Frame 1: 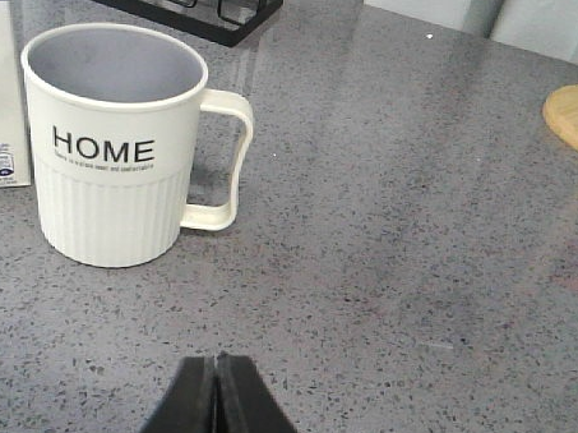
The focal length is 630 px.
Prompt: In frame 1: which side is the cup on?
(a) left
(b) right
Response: (a) left

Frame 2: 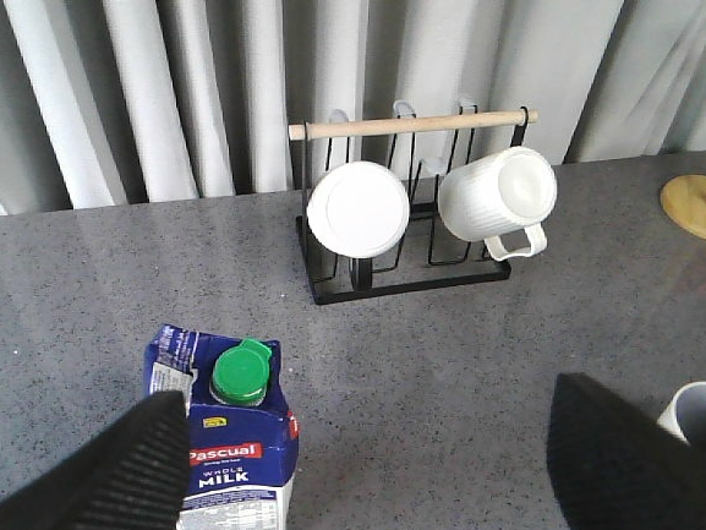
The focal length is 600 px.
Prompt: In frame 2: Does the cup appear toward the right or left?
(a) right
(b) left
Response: (a) right

